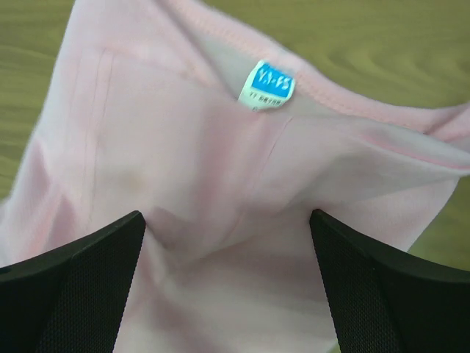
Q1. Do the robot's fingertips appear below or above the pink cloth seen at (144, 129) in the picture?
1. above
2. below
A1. 2.

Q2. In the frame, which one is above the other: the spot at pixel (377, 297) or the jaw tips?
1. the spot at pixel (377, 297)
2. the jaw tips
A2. 2.

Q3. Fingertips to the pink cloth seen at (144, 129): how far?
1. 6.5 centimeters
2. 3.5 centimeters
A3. 1.

